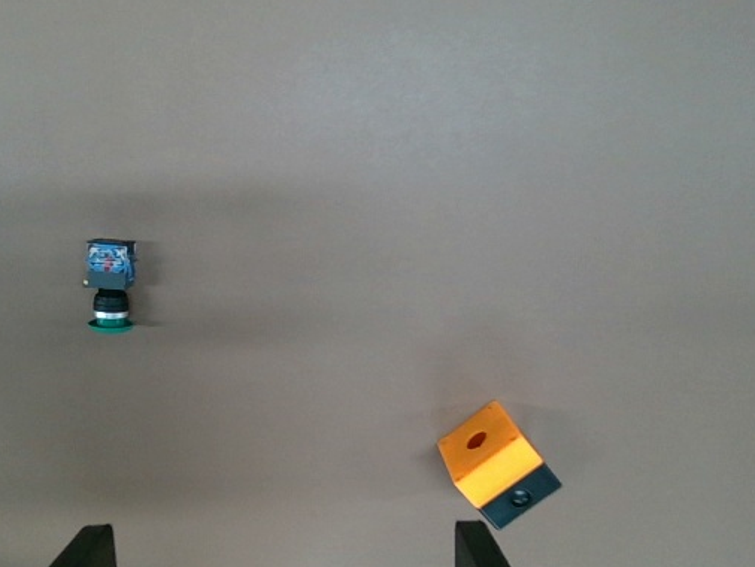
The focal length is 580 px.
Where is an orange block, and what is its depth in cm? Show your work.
Position in the image: (496, 461)
Edges: (463, 422), (526, 509)
Span in the image = √((526 - 463)² + (509 - 422)²) = 107 px
Physical span ≈ 9.4 cm
Depth = focal length · physical span / span in the image = 580 · 9.4 / 107 = 51.0 cm
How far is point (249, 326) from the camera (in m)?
0.526
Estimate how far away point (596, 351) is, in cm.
54.0
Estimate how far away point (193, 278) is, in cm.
51.2
